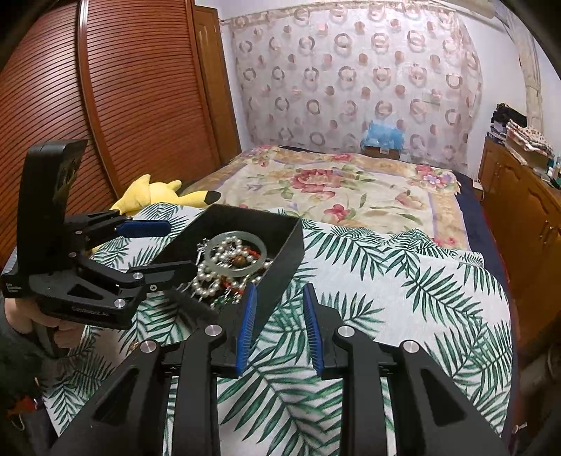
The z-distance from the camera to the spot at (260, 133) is 211.2 cm.
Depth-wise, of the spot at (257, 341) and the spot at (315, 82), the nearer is the spot at (257, 341).
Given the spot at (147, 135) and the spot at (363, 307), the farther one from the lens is the spot at (147, 135).
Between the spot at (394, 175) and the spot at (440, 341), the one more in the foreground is the spot at (440, 341).
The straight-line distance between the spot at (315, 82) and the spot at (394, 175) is 121.0 cm.
